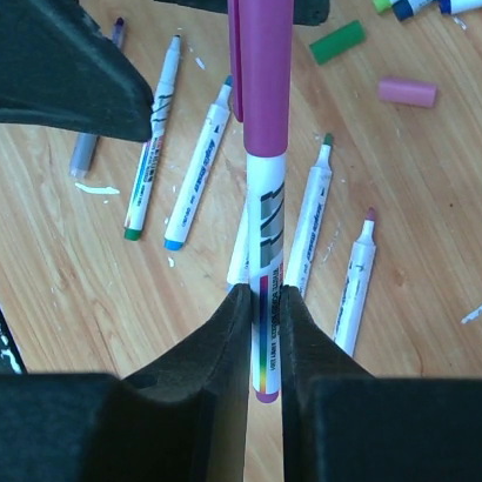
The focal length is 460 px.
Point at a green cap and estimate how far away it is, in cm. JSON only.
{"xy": [349, 35], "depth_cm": 25.3}
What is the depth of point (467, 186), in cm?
25.0
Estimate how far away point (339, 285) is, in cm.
26.8
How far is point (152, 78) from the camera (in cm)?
29.1
